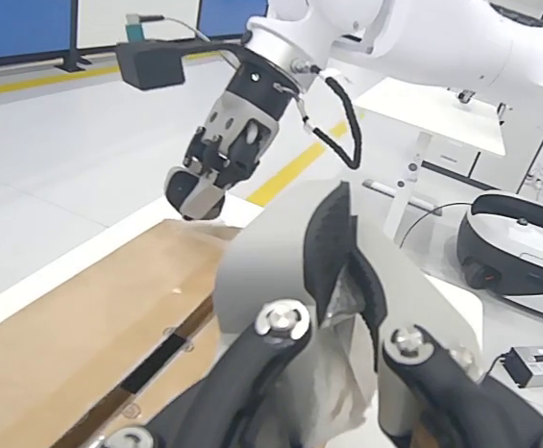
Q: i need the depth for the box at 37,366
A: 11.7in
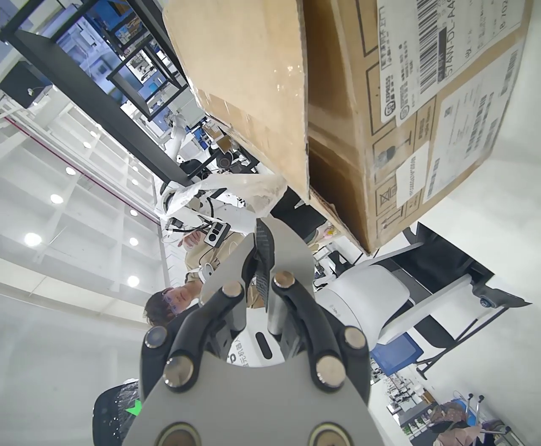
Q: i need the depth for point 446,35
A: 3.2in
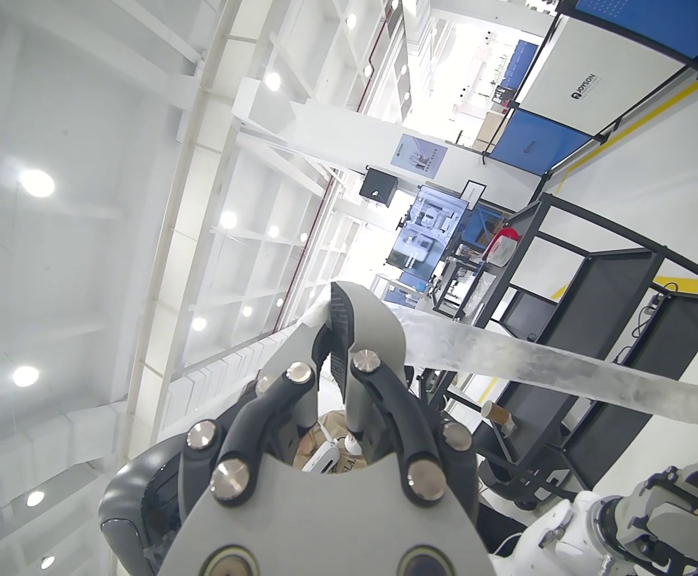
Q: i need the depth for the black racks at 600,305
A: 30.5in
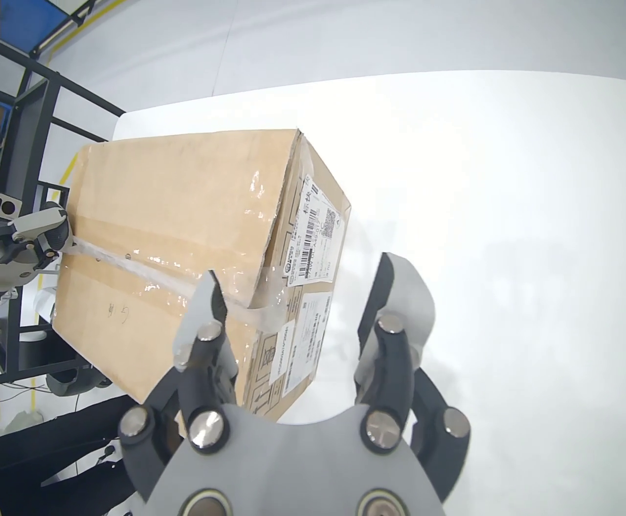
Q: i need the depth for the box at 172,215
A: 7.3in
